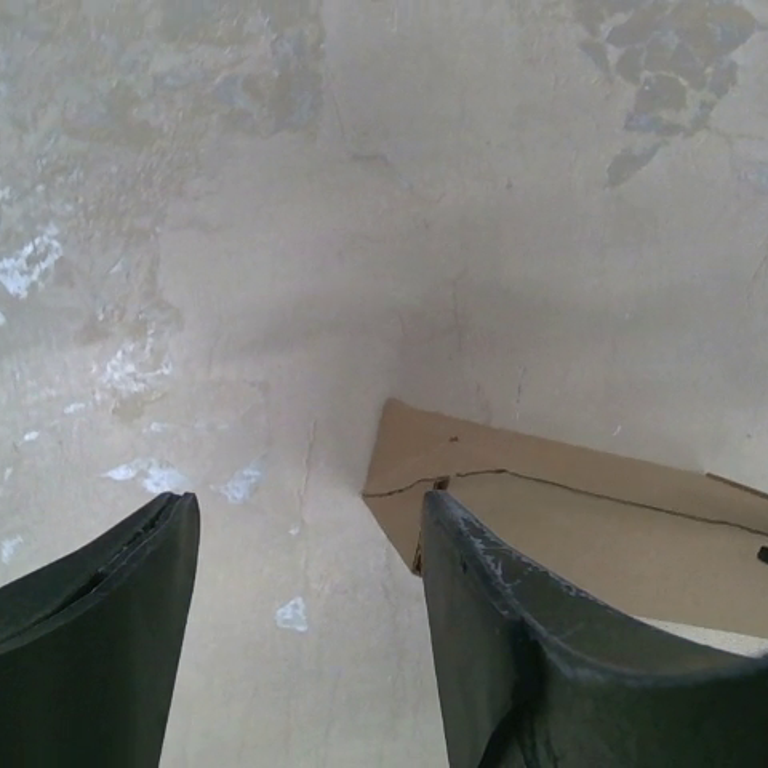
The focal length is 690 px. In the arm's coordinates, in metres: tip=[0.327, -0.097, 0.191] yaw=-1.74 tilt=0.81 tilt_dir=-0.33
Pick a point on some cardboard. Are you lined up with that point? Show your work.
Cardboard: at (640, 556)
Going straight down, the gripper lands at: (263, 430)
Offset right in the image ≈ 0.137 m
Offset up in the image ≈ -0.041 m
Image right, in the arm's axes = (cos(yaw), sin(yaw)) = (cos(-1.74), sin(-1.74)) = (-0.168, -0.986)
Image up, in the arm's axes = (-sin(yaw), cos(yaw)) = (0.986, -0.168)
Move = offset right * image right + offset up * image up = 0.137 * (-0.168, -0.986) + (-0.041) * (0.986, -0.168) = (-0.063, -0.128) m
Goal = tip + move = (0.327, -0.097) + (-0.063, -0.128) = (0.264, -0.225) m
Length of the move = sqrt((-0.063)^2 + (-0.128)^2) = 0.143 m
Lined up (within 0.02 m)? 0.143 >= 0.02, so no
